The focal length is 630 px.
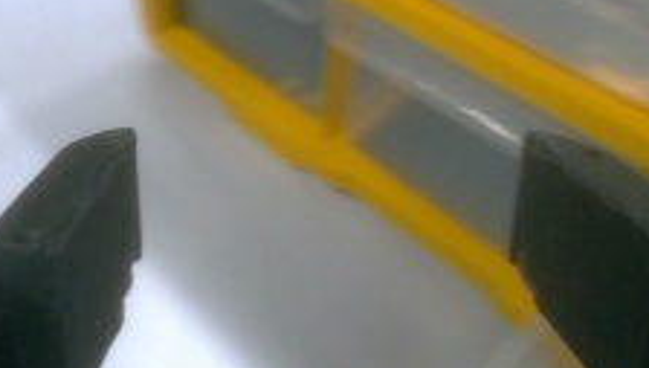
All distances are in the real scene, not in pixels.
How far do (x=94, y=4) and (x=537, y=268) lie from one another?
371 millimetres

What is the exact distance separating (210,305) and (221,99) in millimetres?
114

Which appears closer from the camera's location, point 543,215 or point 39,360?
point 39,360

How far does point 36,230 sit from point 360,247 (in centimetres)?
23.0

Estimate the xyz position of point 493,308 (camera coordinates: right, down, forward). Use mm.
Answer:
(70, 51, 276)

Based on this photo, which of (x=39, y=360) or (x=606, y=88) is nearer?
(x=39, y=360)

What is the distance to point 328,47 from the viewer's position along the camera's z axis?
261 mm

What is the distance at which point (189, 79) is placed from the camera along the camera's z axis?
0.35 m

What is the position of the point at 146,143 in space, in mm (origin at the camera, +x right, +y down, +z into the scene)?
(-94, -21, 323)

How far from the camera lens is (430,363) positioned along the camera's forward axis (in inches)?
10.29

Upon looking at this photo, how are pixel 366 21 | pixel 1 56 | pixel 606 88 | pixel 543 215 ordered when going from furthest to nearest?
pixel 1 56, pixel 366 21, pixel 606 88, pixel 543 215

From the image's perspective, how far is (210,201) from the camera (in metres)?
0.30

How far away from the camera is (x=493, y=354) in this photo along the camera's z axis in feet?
0.87

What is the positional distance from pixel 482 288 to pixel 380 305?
42 millimetres

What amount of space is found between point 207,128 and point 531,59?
18.5cm

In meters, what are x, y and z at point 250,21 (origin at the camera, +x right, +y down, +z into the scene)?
(-0.036, -0.080, 0.301)

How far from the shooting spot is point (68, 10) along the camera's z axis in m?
0.39

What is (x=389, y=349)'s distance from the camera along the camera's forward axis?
0.867 ft

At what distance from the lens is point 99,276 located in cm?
7.9

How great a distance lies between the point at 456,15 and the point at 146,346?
0.17 metres

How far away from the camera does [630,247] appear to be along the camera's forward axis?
0.255 feet

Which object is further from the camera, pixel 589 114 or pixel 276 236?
pixel 276 236

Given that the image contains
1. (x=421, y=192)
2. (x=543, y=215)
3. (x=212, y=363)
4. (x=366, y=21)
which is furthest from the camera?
(x=421, y=192)
